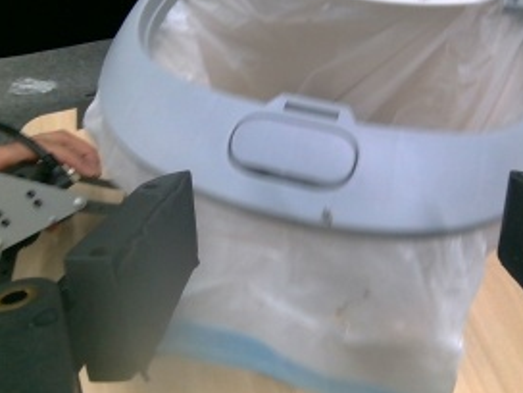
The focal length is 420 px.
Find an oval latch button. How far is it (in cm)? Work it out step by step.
Pixel: (295, 153)
Edges: (232, 134), (354, 165)
Apparent size = √((354 - 232)² + (165 - 134)²) = 126 px
Real size ≈ 4.1 cm
Depth = focal length · real size / apparent size = 420 · 4.1 / 126 = 13.7 cm
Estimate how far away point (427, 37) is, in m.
0.266
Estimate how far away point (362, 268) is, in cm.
13.7
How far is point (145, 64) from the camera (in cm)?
15.6
